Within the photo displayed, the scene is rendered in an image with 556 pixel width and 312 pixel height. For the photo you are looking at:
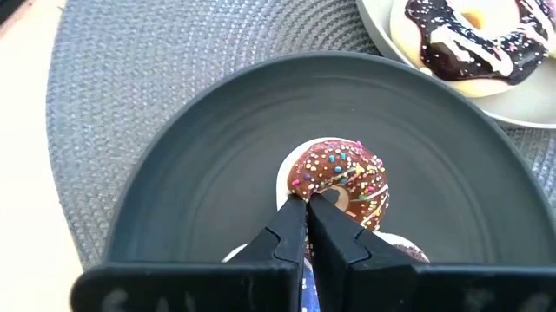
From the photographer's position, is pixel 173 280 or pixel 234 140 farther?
pixel 234 140

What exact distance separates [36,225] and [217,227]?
0.300 feet

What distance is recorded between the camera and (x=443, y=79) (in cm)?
14.5

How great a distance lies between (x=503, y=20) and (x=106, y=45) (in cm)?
21.8

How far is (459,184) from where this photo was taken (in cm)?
14.8

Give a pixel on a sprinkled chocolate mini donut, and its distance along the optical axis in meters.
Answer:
[340, 177], 0.104 meters

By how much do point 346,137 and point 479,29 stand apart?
3.43 inches

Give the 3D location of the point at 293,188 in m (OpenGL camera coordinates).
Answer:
(0.005, -0.011, -0.103)

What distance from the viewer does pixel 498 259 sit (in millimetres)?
139

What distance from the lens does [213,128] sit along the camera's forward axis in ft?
0.441

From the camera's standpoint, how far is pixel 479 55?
138 millimetres

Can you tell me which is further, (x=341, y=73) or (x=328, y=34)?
(x=328, y=34)

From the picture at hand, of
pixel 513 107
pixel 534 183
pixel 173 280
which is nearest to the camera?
pixel 173 280

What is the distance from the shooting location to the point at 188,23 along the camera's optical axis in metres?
0.167

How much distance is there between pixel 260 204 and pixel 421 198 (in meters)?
0.084

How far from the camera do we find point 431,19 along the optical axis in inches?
5.56

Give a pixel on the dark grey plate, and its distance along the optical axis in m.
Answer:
(201,174), 0.134 m

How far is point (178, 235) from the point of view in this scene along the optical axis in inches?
5.07

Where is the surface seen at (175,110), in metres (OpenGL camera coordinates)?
(-0.058, 0.027, -0.155)
